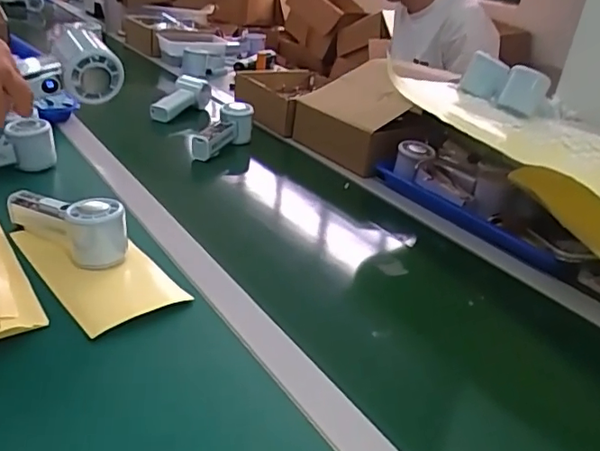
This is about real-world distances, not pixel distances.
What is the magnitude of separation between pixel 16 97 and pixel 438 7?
120.2 centimetres

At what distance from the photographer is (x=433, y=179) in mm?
778

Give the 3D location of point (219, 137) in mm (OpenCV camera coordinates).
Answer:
(-127, -138, 863)

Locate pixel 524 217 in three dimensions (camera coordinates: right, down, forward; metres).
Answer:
(0.314, -0.011, 0.765)

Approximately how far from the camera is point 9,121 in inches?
29.12

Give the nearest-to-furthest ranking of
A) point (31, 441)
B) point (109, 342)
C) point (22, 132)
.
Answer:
point (31, 441) < point (109, 342) < point (22, 132)

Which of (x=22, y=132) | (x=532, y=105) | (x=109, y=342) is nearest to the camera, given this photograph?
(x=109, y=342)

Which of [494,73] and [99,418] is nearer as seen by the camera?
[99,418]

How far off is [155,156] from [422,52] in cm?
77.0

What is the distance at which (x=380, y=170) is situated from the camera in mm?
841

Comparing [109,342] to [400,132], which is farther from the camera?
[400,132]

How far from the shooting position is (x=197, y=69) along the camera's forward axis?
1325mm

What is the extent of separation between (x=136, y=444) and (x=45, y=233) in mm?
293

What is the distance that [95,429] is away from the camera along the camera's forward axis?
42.8cm

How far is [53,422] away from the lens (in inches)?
16.82

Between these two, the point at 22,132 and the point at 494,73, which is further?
the point at 494,73

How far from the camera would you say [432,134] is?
89.5 centimetres

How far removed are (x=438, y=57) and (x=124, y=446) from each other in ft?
4.270

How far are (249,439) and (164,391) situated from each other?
0.279ft

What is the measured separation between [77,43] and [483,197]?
53.6cm

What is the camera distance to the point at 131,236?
63.4cm

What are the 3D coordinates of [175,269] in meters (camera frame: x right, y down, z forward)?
(-0.132, 0.046, 0.582)

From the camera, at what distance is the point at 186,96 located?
1.048m
